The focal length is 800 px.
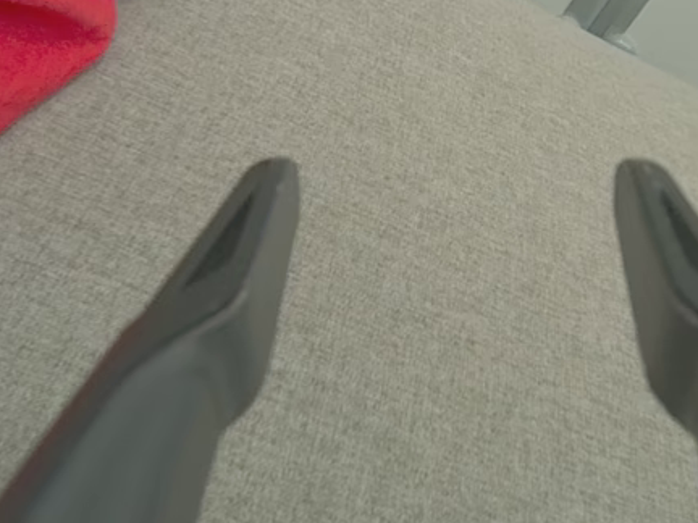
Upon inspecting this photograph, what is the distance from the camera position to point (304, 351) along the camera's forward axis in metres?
0.21

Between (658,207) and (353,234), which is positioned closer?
(658,207)

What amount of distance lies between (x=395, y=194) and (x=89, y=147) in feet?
0.31

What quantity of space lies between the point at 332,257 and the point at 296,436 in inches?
2.22

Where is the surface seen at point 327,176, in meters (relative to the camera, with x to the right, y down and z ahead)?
(-0.007, -0.028, 0.255)

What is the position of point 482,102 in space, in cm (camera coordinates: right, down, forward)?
(5.5, -6.6, 31.6)

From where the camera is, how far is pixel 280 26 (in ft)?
0.97

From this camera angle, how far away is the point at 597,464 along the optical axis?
226 mm

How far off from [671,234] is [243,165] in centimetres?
17.3

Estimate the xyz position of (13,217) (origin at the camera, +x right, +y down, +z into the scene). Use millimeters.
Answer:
(-84, -12, 206)

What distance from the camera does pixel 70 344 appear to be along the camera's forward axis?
194 millimetres

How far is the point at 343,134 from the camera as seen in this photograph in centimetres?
26.8

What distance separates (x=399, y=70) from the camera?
30.8 centimetres

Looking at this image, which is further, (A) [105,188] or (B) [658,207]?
(A) [105,188]

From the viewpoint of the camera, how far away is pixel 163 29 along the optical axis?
0.27 metres

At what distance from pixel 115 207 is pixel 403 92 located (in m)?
0.12

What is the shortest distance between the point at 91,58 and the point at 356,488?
0.15m

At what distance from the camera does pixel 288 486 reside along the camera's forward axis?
193mm

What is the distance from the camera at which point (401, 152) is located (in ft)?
0.90

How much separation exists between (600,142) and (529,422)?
0.508ft
